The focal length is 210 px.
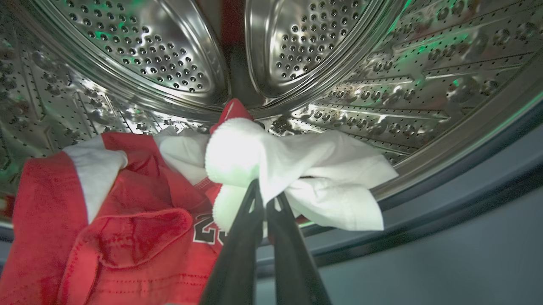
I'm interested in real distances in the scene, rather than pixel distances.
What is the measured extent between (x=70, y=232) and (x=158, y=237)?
46 mm

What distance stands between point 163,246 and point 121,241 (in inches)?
0.90

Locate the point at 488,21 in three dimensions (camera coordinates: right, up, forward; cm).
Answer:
(23.2, 13.6, 20.3)

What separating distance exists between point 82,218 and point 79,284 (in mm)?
41

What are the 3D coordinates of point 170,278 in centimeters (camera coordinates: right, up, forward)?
(-5.6, -7.4, 11.5)

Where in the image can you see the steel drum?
(297,42)

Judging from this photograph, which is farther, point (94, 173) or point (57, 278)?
point (94, 173)

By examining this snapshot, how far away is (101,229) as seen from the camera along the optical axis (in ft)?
0.384

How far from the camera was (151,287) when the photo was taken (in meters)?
0.109

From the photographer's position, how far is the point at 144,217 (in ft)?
0.439

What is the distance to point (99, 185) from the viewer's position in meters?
0.140

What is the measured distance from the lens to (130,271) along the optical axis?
0.109 m

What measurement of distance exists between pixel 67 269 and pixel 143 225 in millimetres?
40

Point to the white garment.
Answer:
(323, 169)

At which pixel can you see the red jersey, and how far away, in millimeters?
(127, 237), 120 millimeters

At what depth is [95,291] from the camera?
9.6 centimetres

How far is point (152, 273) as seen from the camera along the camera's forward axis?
4.44 inches

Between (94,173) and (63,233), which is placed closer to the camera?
(63,233)

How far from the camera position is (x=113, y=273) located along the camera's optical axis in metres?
0.104
